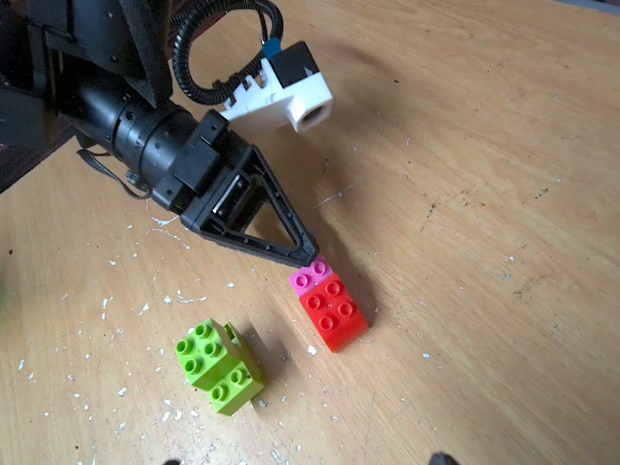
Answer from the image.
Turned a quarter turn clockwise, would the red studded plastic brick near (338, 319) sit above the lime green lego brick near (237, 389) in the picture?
no
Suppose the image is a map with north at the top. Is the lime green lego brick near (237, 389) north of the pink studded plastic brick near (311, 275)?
no
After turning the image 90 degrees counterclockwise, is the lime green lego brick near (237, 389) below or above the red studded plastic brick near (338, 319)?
below
